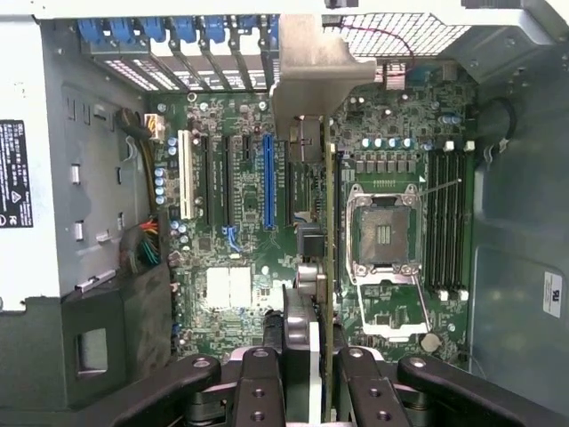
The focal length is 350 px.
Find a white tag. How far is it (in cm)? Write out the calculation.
Location: (551, 294)
Endpoints: (551, 314), (554, 272)
Apparent size = sqrt((554 - 551)^2 + (314 - 272)^2) = 42 px
True size: about 3.1 cm
Depth = focal length * true size / apparent size = 350 * 3.1 / 42 = 25.8 cm
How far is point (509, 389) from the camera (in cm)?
29.4
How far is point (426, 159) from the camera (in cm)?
34.8
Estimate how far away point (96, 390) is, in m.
0.234
